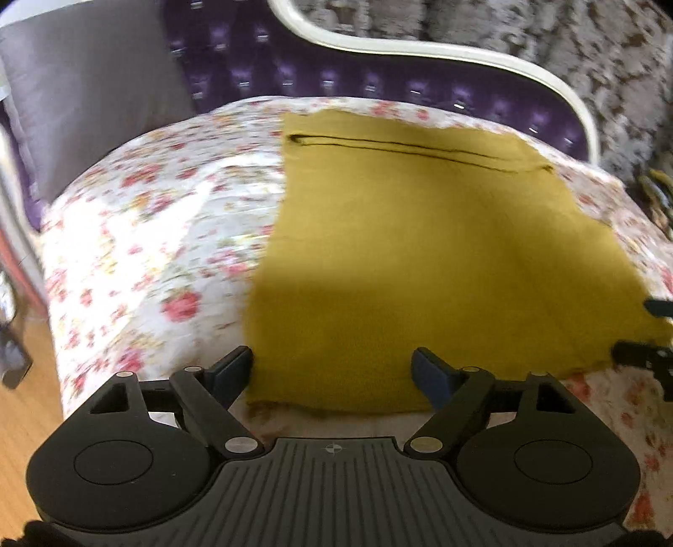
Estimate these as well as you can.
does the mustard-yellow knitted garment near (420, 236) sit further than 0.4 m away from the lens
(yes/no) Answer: no
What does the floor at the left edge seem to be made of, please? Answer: It appears to be made of wood or a wood-look laminate.
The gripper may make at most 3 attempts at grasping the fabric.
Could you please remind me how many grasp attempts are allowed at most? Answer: At most 3 attempts.
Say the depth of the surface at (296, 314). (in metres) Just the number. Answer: 0.176
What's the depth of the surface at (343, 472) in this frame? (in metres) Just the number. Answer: 0.054
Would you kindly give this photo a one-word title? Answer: Folding
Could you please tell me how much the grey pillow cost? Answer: Sorry, the photo can't show that.
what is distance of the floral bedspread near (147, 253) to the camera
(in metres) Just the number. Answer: 0.274
